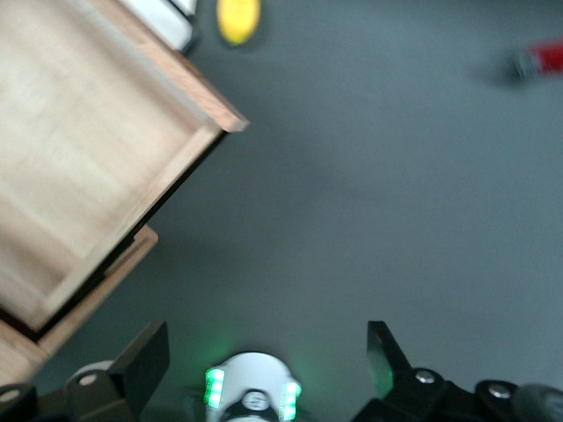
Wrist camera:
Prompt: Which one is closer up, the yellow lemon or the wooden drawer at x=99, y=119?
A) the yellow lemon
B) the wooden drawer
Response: B)

